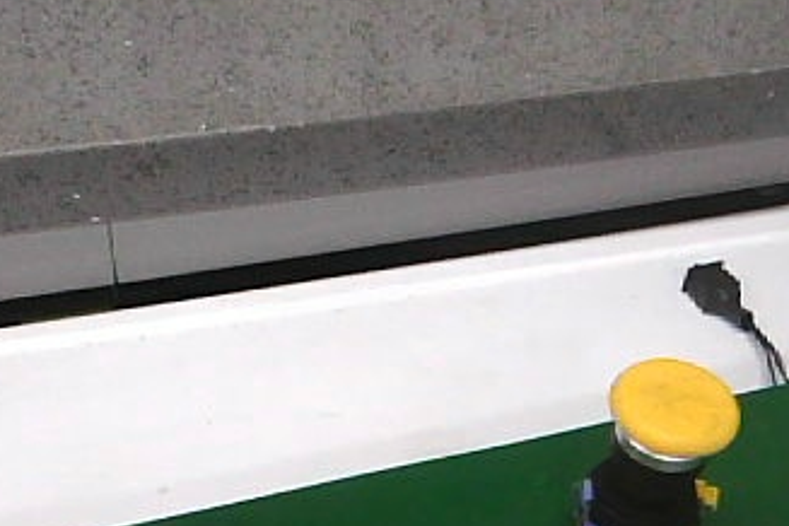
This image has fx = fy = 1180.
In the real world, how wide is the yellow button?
approx. 1.4 inches
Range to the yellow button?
approx. 13.4 inches
